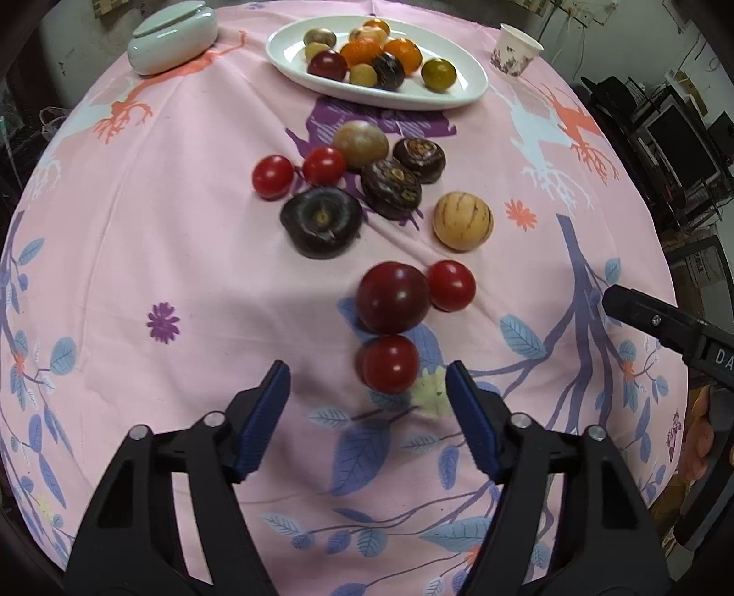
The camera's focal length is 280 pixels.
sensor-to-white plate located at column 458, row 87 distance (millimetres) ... 253
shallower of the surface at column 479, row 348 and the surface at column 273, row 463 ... surface at column 273, row 463
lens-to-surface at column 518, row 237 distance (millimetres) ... 206
